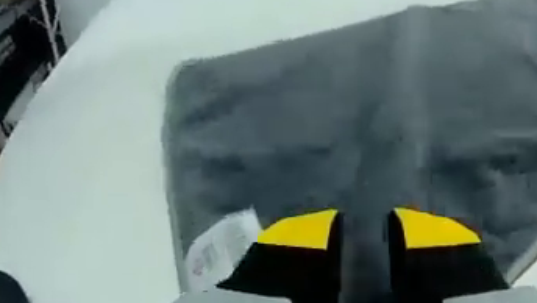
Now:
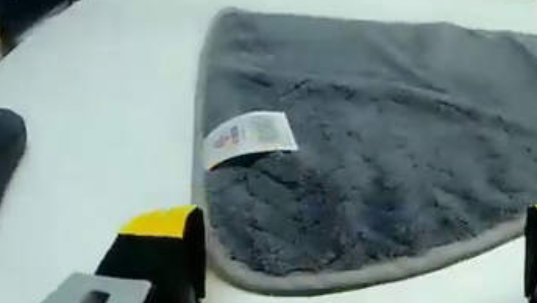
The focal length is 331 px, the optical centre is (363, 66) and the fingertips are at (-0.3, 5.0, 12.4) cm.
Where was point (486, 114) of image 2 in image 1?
[478, 126]
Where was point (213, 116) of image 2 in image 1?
[187, 227]
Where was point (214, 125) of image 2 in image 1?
[190, 242]
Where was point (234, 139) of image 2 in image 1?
[209, 265]
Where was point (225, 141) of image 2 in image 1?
[201, 267]
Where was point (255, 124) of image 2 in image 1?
[226, 236]
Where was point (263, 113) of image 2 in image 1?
[233, 217]
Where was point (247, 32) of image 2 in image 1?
[208, 91]
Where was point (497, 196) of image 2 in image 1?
[492, 241]
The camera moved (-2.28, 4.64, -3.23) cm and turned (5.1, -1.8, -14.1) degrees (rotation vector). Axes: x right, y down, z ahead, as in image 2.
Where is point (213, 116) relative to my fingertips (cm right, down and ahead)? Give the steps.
Match in image 1: (187, 227)
Lens distortion: too large to triangulate
Estimated depth ~ 18.3 cm
Right of the camera ~ -9.0 cm
Down from the camera ~ 3.0 cm
From the fingertips = (right, down, depth) - fingertips = (-9.0, 3.0, 18.3) - (-0.3, 5.0, 12.4) = (-8.7, -2.0, 5.9) cm
Between the fingers? no
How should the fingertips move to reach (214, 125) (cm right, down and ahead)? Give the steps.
Match in image 1: (190, 242)
Lens distortion: too large to triangulate
Estimated depth ~ 17.5 cm
Right of the camera ~ -8.6 cm
Down from the camera ~ 3.4 cm
From the fingertips = (right, down, depth) - fingertips = (-8.6, 3.4, 17.5) - (-0.3, 5.0, 12.4) = (-8.3, -1.6, 5.1) cm
Between the fingers? no
